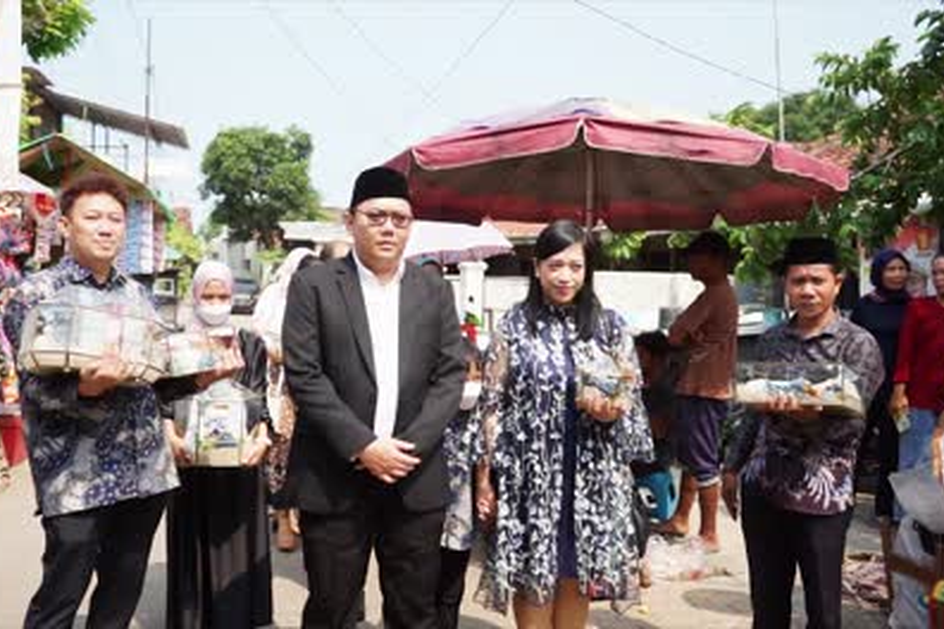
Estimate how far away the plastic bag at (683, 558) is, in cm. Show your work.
Edge pixels: (646, 558), (713, 558)
Real size ~ 39.1 cm
Apparent size = 713 - 646 = 67 px
Focal length ~ 910 px
Depth = focal length * real size / apparent size = 910 * 39.1 / 67 = 531.1 cm
